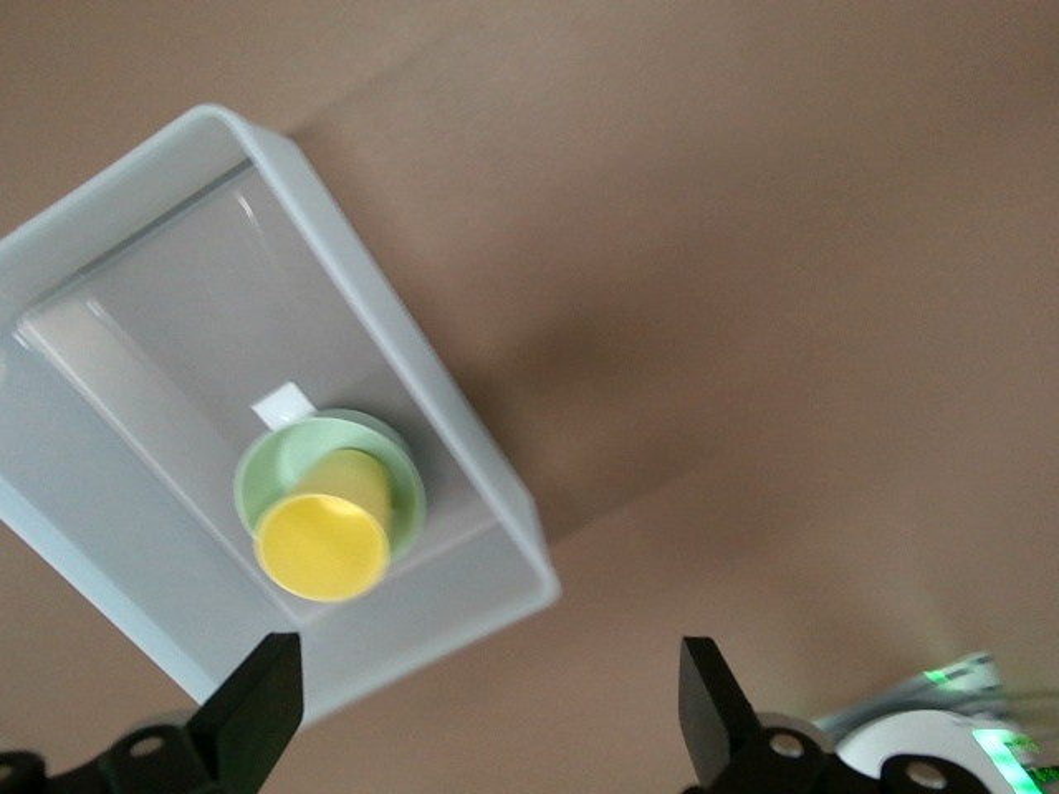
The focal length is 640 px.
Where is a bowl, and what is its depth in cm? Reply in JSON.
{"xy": [268, 468], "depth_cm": 44.8}
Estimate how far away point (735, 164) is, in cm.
40.0
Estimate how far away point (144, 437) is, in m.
0.447
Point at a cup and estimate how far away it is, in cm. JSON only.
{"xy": [326, 543], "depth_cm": 38.5}
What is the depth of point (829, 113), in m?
0.391
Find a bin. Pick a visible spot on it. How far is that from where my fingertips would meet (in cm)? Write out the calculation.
Where the fingertips would meet: at (494, 646), depth ≈ 16.4 cm
Bin: at (416, 386), depth ≈ 33.6 cm
Forward = object depth - fingertip depth = 33.6 - 16.4 = 17.2 cm
Right of the fingertips ≈ -5.2 cm
Down from the fingertips ≈ -7.2 cm
Straight-line distance = √(forward² + right² + down²) = √(17.2² + (-5.2)² + (-7.2)²) = 19.4 cm
